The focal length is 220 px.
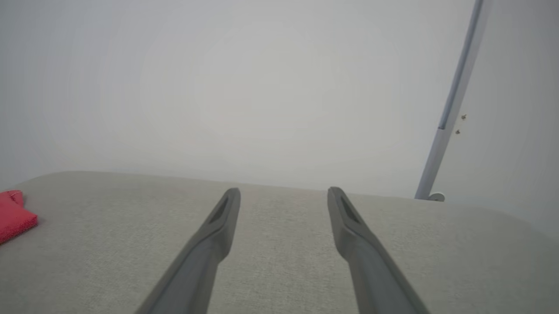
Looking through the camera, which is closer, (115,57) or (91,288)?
(91,288)

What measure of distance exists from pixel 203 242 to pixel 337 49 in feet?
1.567

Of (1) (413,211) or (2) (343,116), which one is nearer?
(1) (413,211)

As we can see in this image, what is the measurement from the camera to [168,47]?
48.6 cm

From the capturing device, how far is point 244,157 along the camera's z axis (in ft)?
1.902

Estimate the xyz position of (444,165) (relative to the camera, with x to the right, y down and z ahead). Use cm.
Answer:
(43.1, 2.6, 55.3)

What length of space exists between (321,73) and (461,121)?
0.358m

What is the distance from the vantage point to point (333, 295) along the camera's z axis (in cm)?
22.0

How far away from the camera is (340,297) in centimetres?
21.8

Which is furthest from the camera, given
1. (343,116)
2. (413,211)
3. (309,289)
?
(343,116)

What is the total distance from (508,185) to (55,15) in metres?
1.214

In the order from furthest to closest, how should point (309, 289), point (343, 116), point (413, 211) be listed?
point (343, 116) > point (413, 211) > point (309, 289)

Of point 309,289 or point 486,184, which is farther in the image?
point 486,184

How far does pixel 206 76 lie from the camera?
1.655 ft

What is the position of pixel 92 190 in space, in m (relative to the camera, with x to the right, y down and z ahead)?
(-0.390, 0.072, 0.441)

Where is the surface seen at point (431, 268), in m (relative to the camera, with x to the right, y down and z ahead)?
(0.182, 0.135, 0.252)

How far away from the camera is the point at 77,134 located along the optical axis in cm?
60.7

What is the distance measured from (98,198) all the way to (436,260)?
0.566 meters

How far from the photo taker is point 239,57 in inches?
18.86

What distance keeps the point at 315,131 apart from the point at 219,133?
0.246 m

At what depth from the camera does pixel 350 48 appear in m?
0.448

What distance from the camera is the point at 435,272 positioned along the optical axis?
0.247m

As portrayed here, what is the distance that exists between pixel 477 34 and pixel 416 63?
0.139 metres
